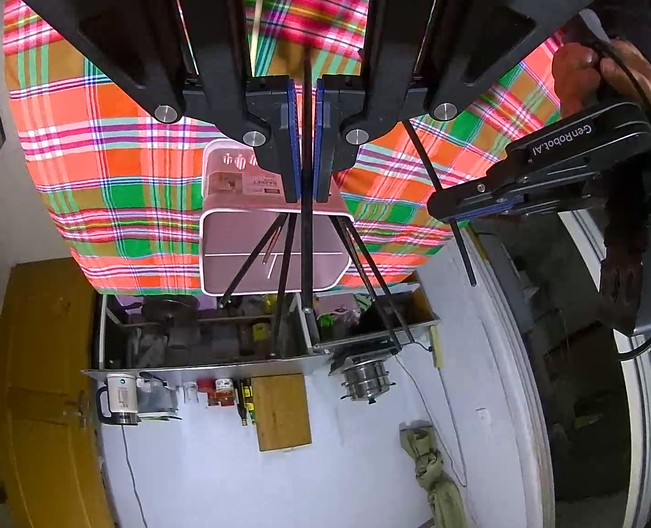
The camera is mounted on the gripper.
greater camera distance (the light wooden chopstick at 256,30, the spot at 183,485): spot at 183,485
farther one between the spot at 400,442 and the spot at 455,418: spot at 400,442
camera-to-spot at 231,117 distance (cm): 6.9
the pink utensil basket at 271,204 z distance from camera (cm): 24.3
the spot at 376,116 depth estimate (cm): 7.0
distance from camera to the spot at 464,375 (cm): 127.7
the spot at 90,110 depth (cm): 17.3
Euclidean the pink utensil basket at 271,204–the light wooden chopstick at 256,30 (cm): 16.5
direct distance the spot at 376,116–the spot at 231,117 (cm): 4.0
